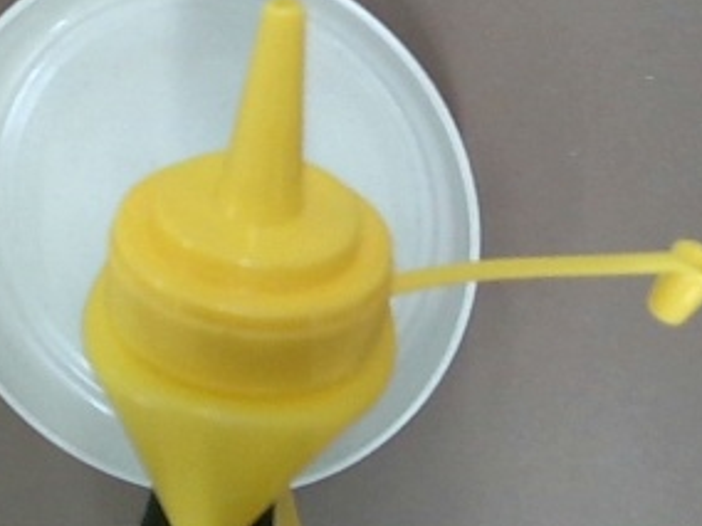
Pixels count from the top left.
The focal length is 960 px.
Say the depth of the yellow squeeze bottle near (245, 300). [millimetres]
It's about 126 mm away.

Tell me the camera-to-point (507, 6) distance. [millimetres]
Roughly 320 mm.

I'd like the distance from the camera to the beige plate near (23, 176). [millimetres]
351 mm or so.

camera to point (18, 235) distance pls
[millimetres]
Around 357 mm.

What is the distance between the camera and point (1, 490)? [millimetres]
Roughly 406 mm.

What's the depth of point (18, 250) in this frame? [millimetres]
Approximately 358 mm.

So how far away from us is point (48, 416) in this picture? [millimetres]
Roughly 363 mm.

